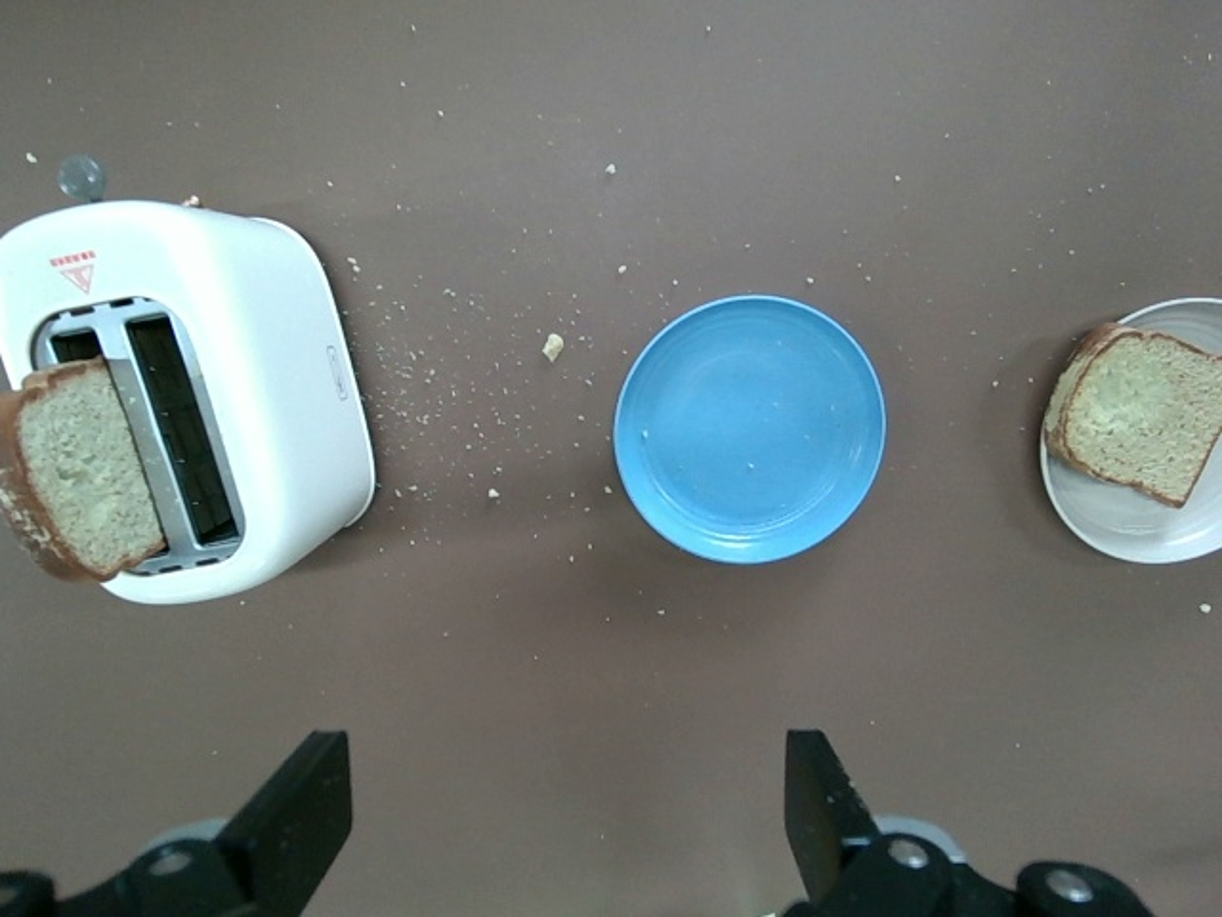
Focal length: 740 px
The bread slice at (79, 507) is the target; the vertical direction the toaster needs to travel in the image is down.
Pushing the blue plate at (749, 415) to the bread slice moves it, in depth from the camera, closer
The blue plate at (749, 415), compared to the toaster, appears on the right side in the image.
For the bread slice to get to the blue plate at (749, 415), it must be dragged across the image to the right.
